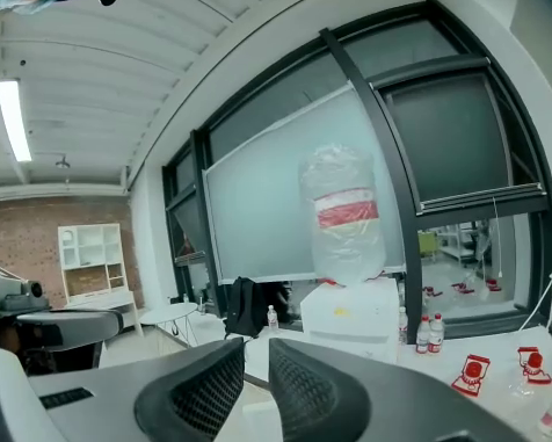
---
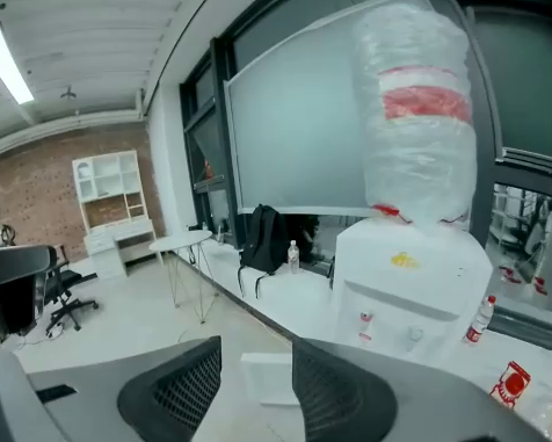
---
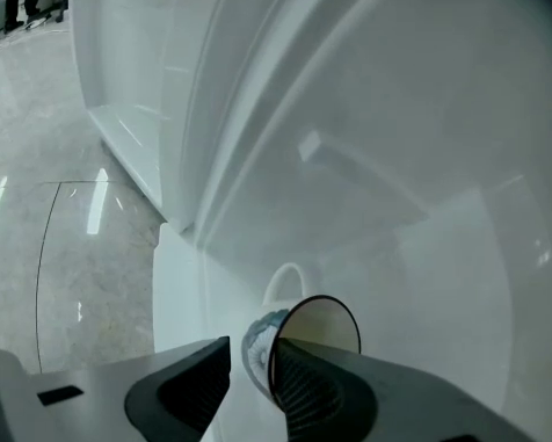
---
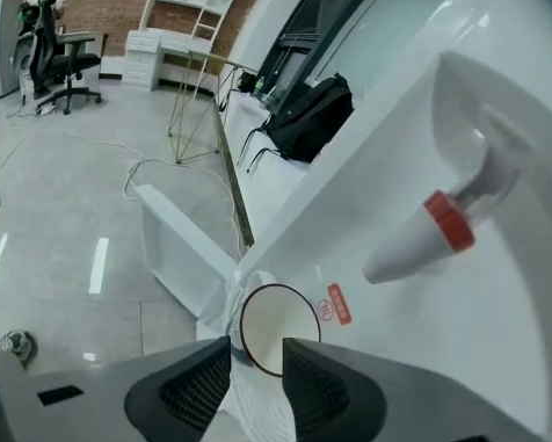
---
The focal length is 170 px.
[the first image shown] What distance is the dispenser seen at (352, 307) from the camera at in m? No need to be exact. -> I'd say 0.5 meters.
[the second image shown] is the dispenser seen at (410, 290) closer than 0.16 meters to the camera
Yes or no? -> No.
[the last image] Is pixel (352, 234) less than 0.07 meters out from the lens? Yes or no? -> No.
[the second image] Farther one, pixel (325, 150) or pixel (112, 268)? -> It's pixel (112, 268).
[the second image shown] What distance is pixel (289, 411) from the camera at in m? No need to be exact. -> Its depth is about 0.6 meters.
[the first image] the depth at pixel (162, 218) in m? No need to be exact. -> 2.5 meters, roughly.
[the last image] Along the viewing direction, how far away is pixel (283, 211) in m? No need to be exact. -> It's 0.2 meters away.
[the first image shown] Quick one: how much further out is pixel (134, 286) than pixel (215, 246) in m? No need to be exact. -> Close to 0.7 meters.
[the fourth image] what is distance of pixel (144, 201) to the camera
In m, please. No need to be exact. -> Pixel (144, 201) sits about 0.3 meters away.
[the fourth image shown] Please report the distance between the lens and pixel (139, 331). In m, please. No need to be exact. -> Close to 0.4 meters.
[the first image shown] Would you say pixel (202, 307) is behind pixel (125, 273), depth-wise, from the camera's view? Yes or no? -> No.
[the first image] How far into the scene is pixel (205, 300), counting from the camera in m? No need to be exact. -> Somewhere near 2.1 meters.
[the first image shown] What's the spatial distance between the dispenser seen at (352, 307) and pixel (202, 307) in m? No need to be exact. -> It's about 2.1 meters.
